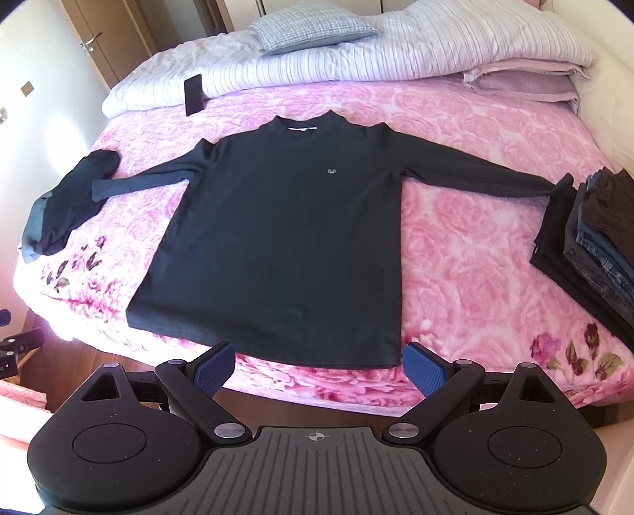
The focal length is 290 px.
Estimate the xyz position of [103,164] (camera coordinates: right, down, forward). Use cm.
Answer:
(-73.8, -38.2, 80.9)

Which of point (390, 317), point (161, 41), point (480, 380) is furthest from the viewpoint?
point (161, 41)

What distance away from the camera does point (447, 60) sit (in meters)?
0.637

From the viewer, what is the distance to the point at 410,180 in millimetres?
563

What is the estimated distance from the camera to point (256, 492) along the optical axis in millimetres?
39

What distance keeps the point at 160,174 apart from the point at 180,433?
0.807 metres

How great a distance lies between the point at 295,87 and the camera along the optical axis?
830mm

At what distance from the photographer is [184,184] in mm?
682

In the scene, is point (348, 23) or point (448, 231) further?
point (348, 23)

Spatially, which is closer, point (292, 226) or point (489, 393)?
point (489, 393)

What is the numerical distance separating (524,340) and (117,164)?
120.7 centimetres

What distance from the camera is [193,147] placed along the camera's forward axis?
76.2cm

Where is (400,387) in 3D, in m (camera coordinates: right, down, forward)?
(0.127, 0.163, 0.383)

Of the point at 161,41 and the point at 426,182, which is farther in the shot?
the point at 161,41

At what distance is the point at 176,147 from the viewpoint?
2.593 feet

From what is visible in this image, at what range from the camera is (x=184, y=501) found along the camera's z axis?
3.5cm

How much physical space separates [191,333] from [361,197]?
15.76 inches

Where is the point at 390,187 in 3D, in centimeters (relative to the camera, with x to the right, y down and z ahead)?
(15.8, -16.7, 55.6)

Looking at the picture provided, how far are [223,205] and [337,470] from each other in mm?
638

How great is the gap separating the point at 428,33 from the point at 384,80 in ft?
0.794

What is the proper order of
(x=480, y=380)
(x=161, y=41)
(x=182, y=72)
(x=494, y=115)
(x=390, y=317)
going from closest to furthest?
(x=480, y=380) < (x=390, y=317) < (x=494, y=115) < (x=182, y=72) < (x=161, y=41)

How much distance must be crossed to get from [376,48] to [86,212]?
102.8cm

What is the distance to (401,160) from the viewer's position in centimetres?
58.8
